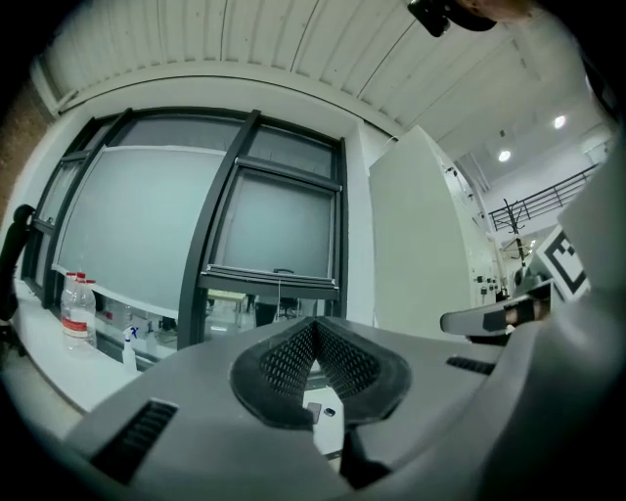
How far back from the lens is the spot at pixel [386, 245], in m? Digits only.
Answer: 0.674
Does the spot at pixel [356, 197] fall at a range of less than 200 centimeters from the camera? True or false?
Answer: true
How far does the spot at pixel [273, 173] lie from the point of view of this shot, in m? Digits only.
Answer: 1.006
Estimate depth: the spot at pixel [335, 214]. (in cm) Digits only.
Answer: 112.2
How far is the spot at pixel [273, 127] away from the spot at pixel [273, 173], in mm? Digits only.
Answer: 760
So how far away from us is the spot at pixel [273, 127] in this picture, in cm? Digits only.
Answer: 126.0
